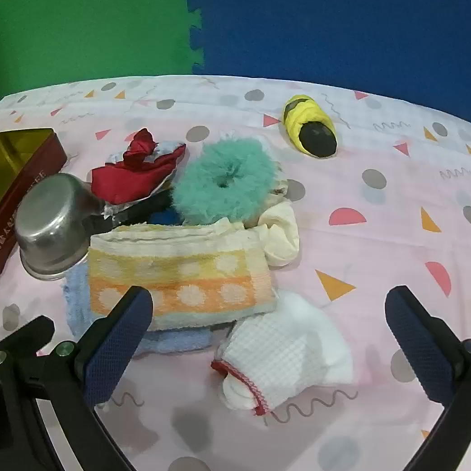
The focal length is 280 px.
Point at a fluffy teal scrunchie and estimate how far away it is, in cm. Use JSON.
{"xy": [224, 188], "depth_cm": 21.7}
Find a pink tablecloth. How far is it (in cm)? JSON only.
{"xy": [429, 263], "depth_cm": 23.8}
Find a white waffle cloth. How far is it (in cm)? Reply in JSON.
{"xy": [285, 357], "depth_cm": 15.9}
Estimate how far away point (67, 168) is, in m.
0.300
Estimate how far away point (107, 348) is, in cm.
6.9
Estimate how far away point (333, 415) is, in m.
0.155
